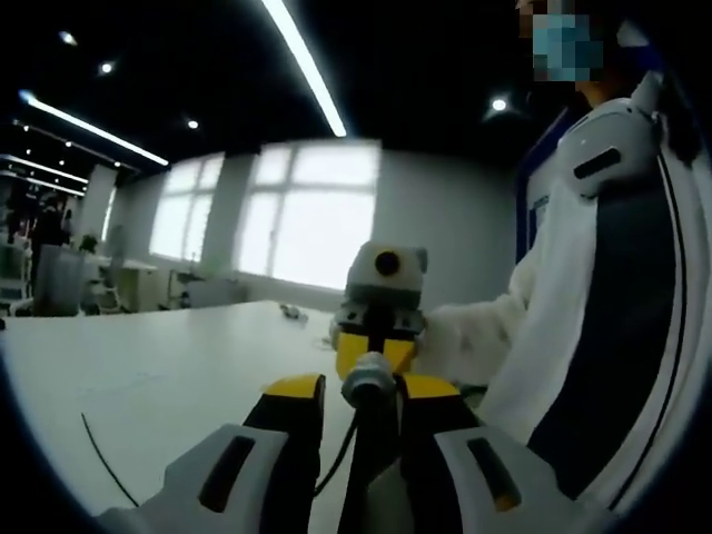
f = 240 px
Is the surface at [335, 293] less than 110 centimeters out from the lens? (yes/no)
no
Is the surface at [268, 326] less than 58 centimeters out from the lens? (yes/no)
no
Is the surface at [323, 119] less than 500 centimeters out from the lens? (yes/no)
yes
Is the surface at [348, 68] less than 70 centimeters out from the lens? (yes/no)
no
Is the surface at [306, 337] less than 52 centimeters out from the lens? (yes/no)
no
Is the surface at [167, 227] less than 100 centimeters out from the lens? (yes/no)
no
